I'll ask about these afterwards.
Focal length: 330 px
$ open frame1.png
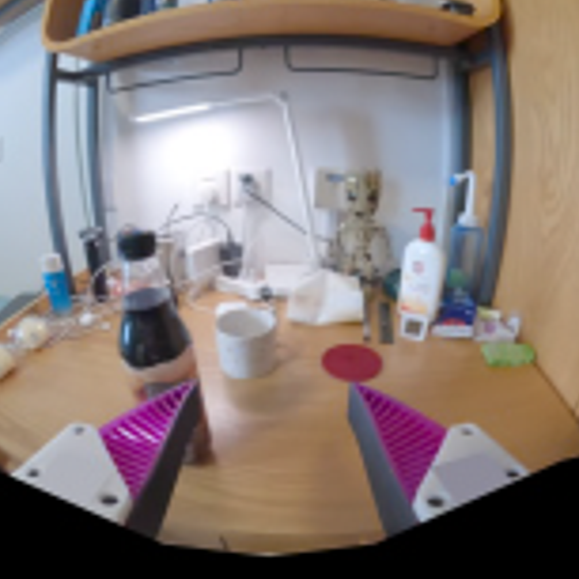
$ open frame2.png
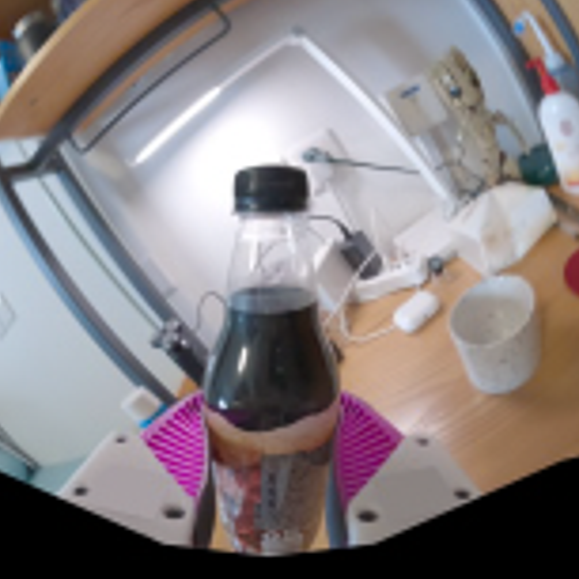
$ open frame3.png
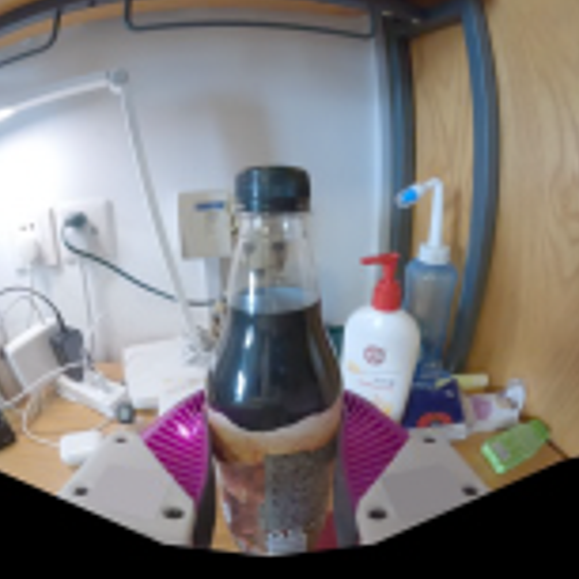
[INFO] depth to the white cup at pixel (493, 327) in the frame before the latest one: 11 inches
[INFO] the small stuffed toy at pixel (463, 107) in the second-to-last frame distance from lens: 14 inches
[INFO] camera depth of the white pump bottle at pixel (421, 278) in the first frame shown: 20 inches
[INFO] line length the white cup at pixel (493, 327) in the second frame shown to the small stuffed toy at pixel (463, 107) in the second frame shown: 11 inches
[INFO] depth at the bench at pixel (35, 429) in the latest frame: 12 inches
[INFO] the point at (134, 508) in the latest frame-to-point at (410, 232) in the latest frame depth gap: 18 inches
